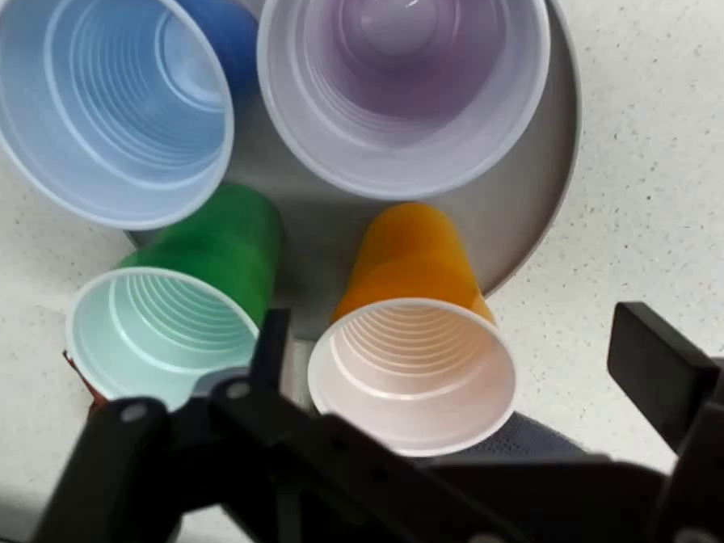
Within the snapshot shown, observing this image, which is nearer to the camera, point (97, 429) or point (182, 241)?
point (97, 429)

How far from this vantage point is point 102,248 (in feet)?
1.24

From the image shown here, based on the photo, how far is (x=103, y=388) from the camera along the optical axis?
0.28 metres

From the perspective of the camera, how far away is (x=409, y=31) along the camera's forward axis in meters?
0.29

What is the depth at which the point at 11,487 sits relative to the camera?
517mm

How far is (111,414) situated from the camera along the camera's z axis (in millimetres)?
104

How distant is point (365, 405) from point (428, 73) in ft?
0.56

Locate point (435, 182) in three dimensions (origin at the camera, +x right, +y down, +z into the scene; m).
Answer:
(0.026, -0.032, 0.209)

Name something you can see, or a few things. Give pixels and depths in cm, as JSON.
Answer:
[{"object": "magenta cup", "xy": [406, 84], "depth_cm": 30.5}, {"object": "blue cup", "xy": [105, 99], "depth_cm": 25.8}]

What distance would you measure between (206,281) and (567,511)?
18.2 centimetres

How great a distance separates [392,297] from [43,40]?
166mm

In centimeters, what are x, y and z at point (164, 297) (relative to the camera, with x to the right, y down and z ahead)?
(-10.7, 1.4, 31.6)

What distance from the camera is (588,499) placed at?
0.09 metres

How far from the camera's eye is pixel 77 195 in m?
0.23

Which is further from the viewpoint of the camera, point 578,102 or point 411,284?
point 578,102

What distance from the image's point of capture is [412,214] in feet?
1.07

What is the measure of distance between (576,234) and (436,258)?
12.2 cm

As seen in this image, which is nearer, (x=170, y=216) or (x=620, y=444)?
(x=170, y=216)
